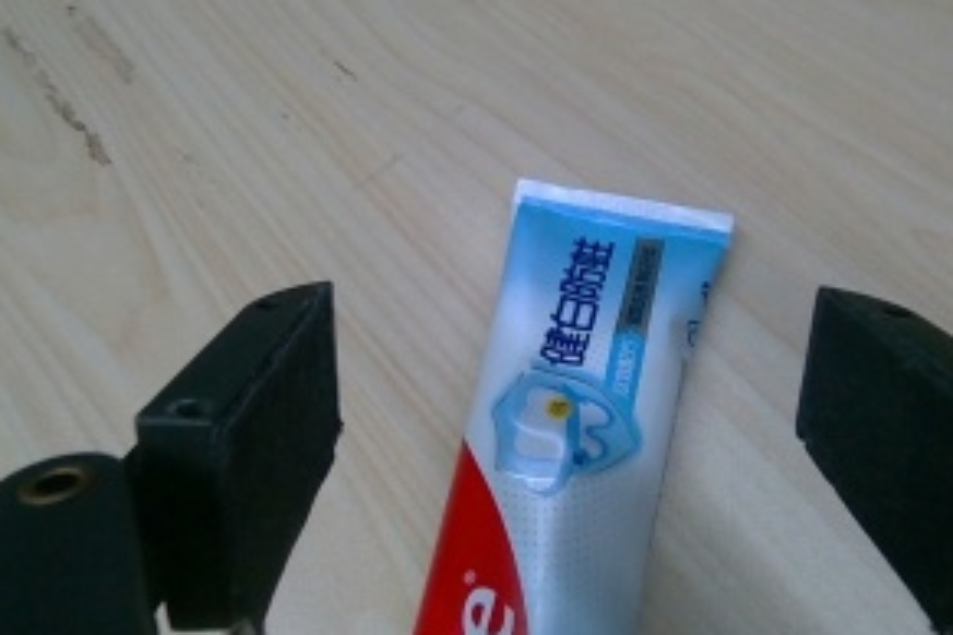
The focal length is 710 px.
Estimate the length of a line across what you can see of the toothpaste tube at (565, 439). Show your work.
Actual span ≈ 4.2 cm
Edges: (472, 418), (664, 463)
Span in pixels = √((664 − 472)² + (463 − 418)²) = 197 px
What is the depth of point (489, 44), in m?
0.242
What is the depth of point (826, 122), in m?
0.214
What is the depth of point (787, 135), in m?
0.213
